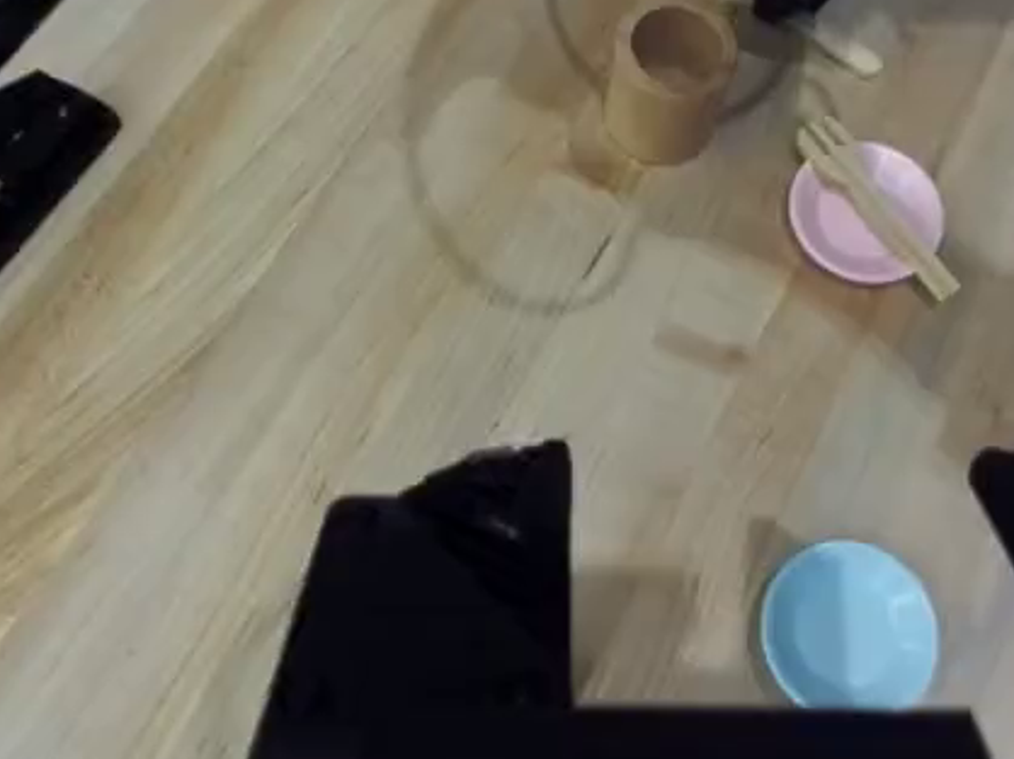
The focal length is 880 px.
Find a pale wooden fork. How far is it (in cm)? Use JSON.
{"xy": [828, 144], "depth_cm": 45.2}
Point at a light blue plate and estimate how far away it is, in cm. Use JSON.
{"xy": [850, 624], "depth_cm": 39.6}
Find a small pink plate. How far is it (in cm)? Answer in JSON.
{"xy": [838, 241], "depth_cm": 44.8}
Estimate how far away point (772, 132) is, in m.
0.470
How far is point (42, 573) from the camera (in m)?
0.385
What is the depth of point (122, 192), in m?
0.438
